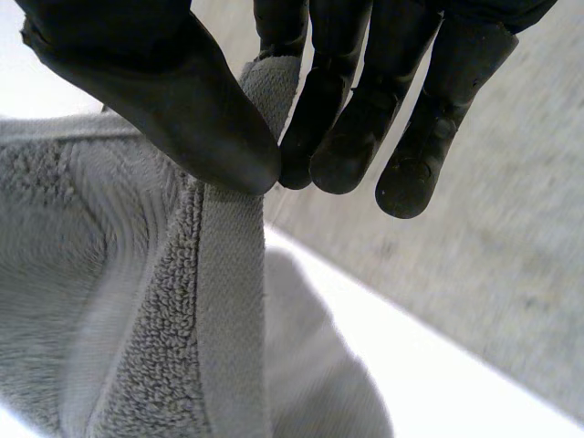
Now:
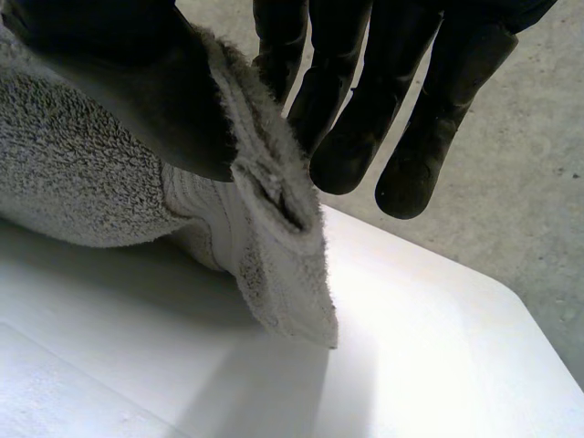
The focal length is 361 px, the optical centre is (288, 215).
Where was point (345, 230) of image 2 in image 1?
[438, 357]
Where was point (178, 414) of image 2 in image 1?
out of view
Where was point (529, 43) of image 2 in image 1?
out of view
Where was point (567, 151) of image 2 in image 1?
out of view
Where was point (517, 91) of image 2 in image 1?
out of view
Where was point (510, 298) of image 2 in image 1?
out of view
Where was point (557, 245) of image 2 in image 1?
out of view
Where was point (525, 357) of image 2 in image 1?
out of view
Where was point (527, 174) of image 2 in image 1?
out of view
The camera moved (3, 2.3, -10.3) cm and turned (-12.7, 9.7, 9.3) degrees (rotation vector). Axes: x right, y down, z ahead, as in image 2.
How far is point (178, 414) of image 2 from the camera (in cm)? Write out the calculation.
Match in image 1: out of view, so can't triangulate
Depth by eye ≈ 19.6 cm
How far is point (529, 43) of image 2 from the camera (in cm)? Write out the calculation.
Match in image 1: out of view, so can't triangulate
Depth by eye ≈ 54.7 cm
